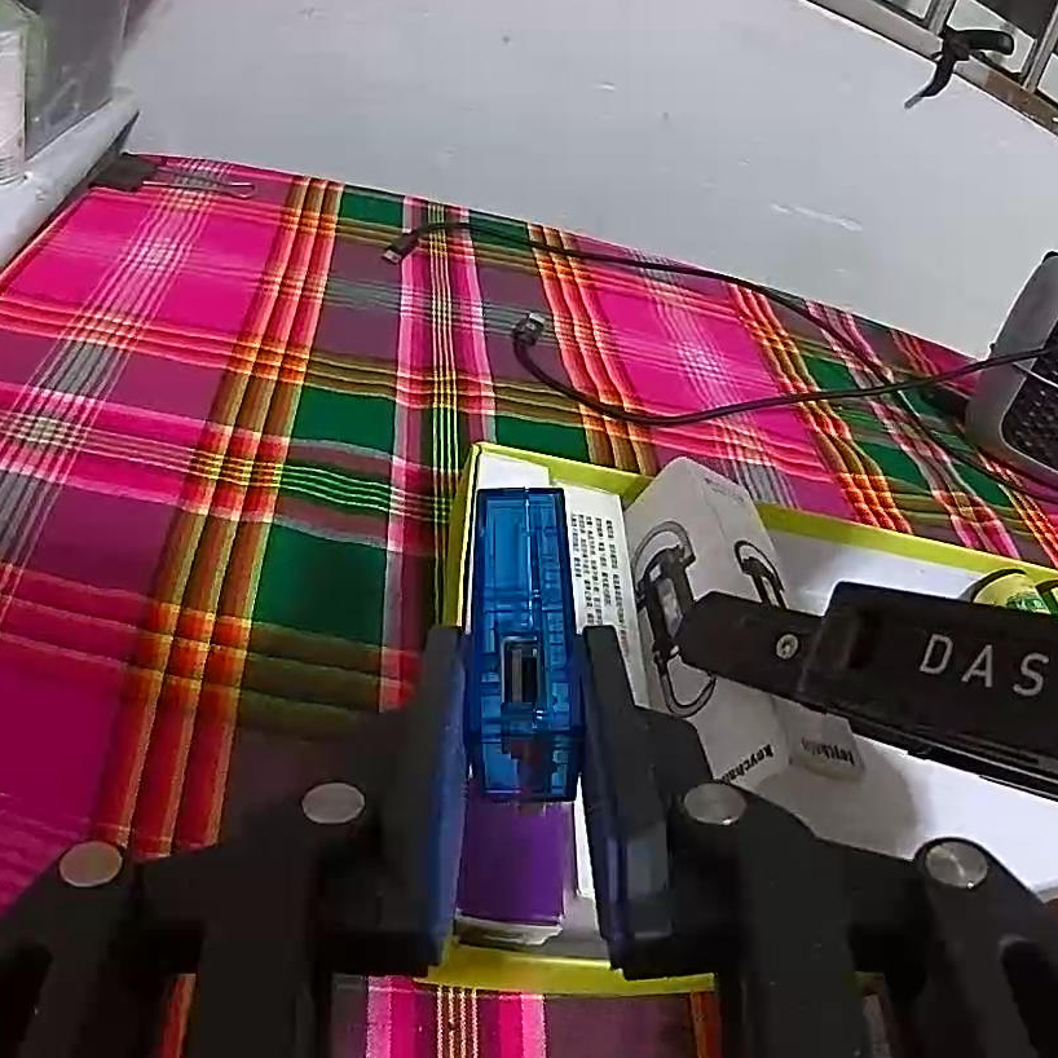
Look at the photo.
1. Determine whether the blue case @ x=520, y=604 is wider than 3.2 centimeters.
No.
